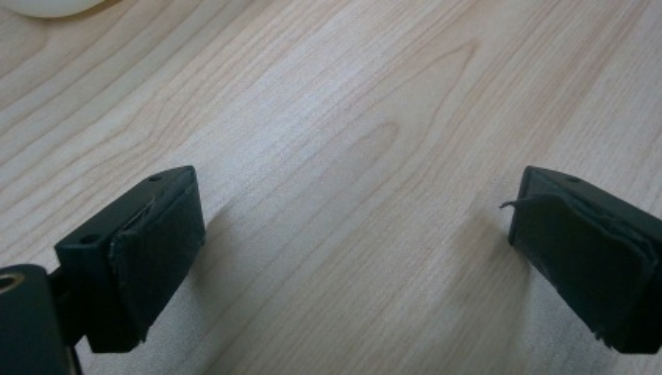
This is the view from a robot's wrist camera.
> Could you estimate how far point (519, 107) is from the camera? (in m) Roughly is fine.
0.12 m
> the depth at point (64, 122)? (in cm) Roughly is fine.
11 cm
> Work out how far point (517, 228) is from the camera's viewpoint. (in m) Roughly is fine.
0.09 m
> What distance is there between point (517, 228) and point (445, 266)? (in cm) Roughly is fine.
2 cm
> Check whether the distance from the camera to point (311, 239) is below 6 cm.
no
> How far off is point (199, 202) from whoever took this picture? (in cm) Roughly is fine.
9 cm
